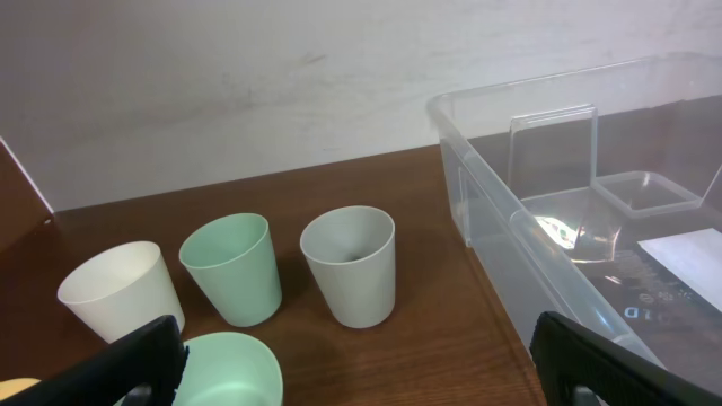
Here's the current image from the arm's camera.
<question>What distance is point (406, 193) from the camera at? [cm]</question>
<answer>50.1</answer>
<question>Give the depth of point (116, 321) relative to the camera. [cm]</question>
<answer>28.9</answer>
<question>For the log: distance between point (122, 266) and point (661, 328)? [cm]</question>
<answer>44.7</answer>
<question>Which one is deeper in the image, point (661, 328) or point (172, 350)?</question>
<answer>point (661, 328)</answer>
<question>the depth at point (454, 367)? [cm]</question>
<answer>26.9</answer>
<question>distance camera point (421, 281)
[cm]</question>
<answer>35.1</answer>
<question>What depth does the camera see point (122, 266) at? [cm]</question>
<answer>33.8</answer>
